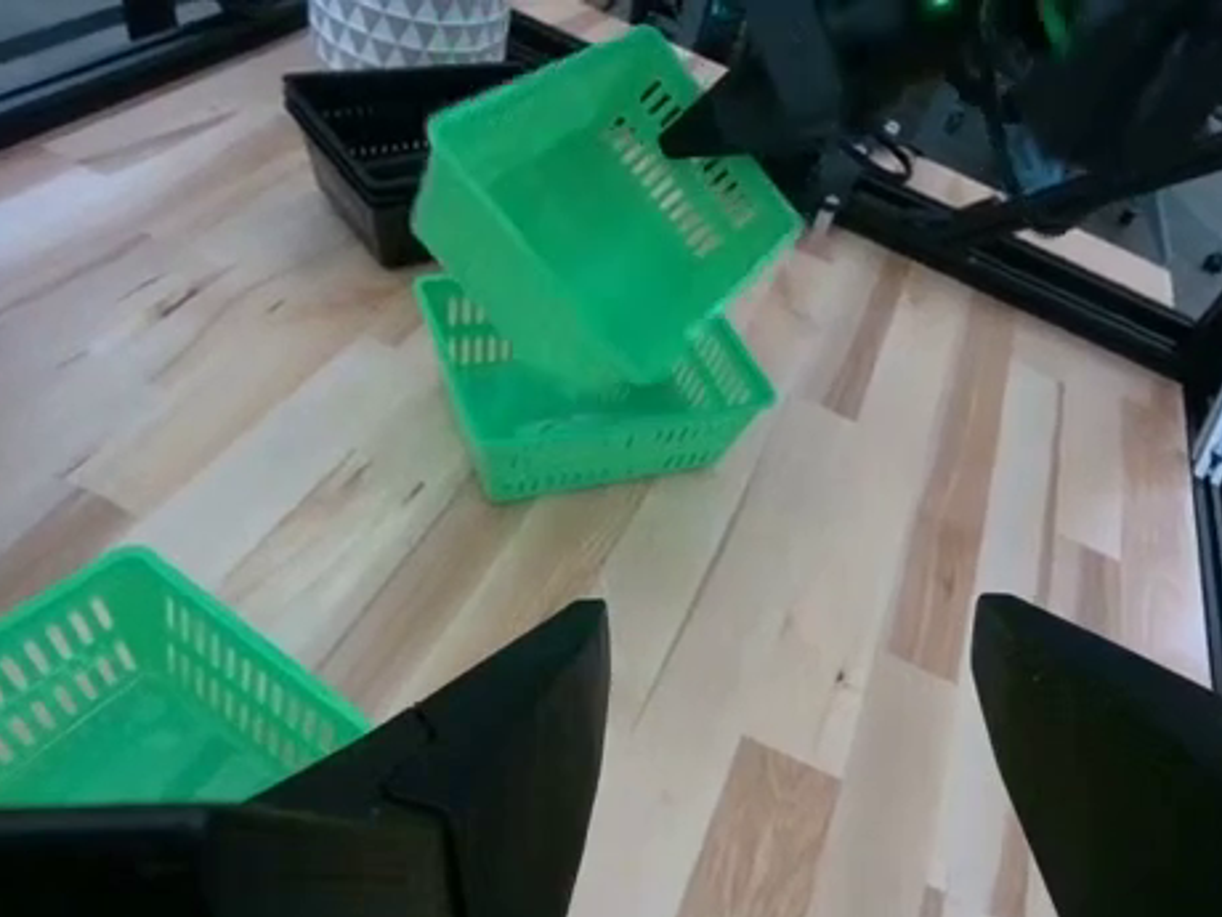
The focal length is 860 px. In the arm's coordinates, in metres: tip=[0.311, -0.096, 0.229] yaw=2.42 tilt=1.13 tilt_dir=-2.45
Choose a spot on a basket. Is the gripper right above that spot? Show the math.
Basket: at (601, 237)
Where the gripper would land: below the picture
Gap right in the picture: about -0.021 m
Gap up in the picture: about 0.309 m
Picture right, in the arm's axes = (cos(yaw), sin(yaw)) = (cos(2.42), sin(2.42)) = (-0.751, 0.661)
Picture up, in the arm's axes = (-sin(yaw), cos(yaw)) = (-0.661, -0.751)
Move = gap right * picture right + gap up * picture up = -0.021 * (-0.751, 0.661) + 0.309 * (-0.661, -0.751) = (-0.188, -0.246) m
Goal = tip + move = (0.311, -0.096) + (-0.188, -0.246) = (0.123, -0.342) m
Distance to move = sqrt((-0.188)^2 + (-0.246)^2) = 0.310 m
Lined up (within 0.02 m)? 0.310 >= 0.02, so no
